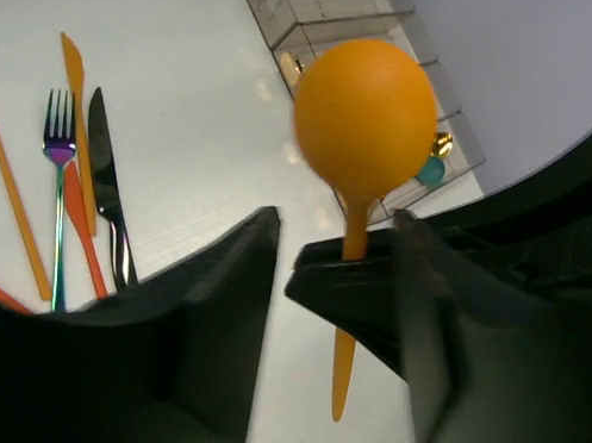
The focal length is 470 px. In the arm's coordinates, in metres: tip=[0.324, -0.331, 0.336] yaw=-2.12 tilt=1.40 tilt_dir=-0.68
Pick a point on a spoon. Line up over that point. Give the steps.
Spoon: at (365, 123)
Where the gripper would land: (335, 217)
Offset right in the image ≈ -0.016 m (measured parallel to the ground, though from here the point appears right of the landing spot)
Offset up in the image ≈ 0.011 m
Image right, in the arm's axes = (cos(yaw), sin(yaw)) = (cos(-2.12), sin(-2.12)) = (-0.522, -0.853)
Image up, in the arm's axes = (-sin(yaw), cos(yaw)) = (0.853, -0.522)
Move = offset right · image right + offset up · image up = -0.016 · (-0.522, -0.853) + 0.011 · (0.853, -0.522) = (0.018, 0.008) m
Goal = tip + move = (0.324, -0.331) + (0.018, 0.008) = (0.342, -0.323) m
Distance to move = √(0.018² + 0.008²) = 0.01970 m
Lined up to begin with (within 0.02 m)? 0.01970 < 0.02, so yes
